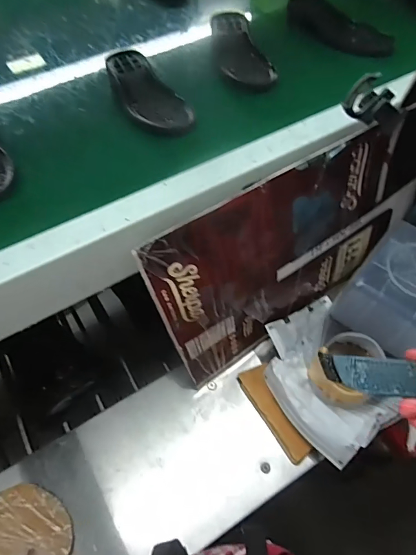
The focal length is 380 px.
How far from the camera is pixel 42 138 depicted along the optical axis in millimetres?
497

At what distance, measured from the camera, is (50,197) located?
477mm

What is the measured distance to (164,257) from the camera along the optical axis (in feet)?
1.386

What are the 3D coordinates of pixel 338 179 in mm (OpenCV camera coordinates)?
(169, -127, 496)

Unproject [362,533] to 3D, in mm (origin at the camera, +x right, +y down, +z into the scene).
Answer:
(395, 655, 979)

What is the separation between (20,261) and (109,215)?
0.321 feet

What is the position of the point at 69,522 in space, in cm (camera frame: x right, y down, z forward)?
(-19.2, 34.1, 53.3)

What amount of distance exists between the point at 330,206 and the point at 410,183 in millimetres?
194

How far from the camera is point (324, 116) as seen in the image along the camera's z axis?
490mm

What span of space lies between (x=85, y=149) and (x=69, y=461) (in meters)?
0.460

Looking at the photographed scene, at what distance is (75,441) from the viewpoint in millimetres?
600

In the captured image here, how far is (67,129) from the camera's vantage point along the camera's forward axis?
0.517 m

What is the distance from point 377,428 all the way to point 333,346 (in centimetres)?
12.8

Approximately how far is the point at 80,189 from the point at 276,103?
292mm

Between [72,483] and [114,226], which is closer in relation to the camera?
[114,226]

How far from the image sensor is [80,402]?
63.8 cm

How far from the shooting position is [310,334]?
25.36 inches

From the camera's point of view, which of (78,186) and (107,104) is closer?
(78,186)

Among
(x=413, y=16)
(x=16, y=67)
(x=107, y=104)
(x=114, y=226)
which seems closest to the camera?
(x=114, y=226)

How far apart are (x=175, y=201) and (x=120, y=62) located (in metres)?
0.289

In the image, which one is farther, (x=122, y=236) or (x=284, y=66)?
(x=284, y=66)

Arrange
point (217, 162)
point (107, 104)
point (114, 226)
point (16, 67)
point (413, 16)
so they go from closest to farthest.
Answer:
point (114, 226)
point (217, 162)
point (107, 104)
point (16, 67)
point (413, 16)

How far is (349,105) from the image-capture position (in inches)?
15.95
